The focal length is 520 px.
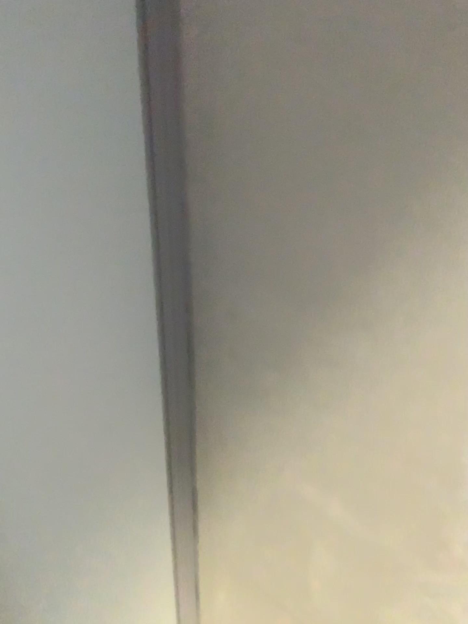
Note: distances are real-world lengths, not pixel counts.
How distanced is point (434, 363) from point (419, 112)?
0.21 m

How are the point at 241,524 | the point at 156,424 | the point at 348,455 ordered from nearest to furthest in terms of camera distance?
the point at 348,455 < the point at 156,424 < the point at 241,524

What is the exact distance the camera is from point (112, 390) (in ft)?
1.65

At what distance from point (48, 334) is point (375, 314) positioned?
0.28 m

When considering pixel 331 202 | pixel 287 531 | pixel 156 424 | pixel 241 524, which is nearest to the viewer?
pixel 331 202

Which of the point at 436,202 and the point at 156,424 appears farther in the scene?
the point at 156,424

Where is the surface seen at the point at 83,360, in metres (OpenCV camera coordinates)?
(-0.13, 0.05, 0.46)

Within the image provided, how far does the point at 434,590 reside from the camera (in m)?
0.53

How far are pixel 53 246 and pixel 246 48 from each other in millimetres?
248

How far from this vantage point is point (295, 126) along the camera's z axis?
0.46 m

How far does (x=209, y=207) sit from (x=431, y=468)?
1.11 feet

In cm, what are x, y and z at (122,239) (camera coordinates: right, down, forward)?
(-10, -6, 47)

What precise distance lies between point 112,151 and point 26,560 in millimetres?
362

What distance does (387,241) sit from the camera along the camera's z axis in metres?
0.44

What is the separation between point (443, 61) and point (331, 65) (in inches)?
3.5

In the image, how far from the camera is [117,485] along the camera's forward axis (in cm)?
55

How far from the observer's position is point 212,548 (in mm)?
755

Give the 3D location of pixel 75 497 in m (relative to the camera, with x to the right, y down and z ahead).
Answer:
(-0.15, 0.18, 0.49)

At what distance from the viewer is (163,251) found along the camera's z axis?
52 cm

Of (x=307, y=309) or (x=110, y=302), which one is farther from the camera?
(x=307, y=309)

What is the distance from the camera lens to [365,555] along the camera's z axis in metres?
0.57

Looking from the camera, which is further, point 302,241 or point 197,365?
point 197,365

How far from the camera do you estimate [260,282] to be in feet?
1.79
